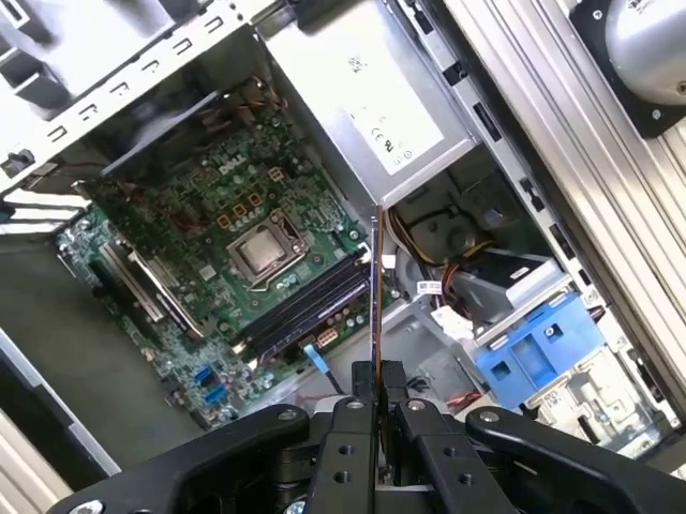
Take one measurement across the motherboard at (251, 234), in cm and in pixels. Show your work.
True size ≈ 24.7 cm
Edges: (121, 327), (327, 181)
Size in pixels = √((327 − 121)² + (327 − 181)²) = 252 px
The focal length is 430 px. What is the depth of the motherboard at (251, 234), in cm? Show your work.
Depth = focal length × true size / size in pixels = 430 × 24.7 / 252 = 42.1 cm
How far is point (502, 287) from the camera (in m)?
0.294
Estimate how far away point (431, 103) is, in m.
0.270
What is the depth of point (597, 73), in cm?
42.9
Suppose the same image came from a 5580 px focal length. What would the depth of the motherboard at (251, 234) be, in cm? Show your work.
Depth = focal length × true size / size in pixels = 5580 × 24.7 / 252 = 546.9 cm
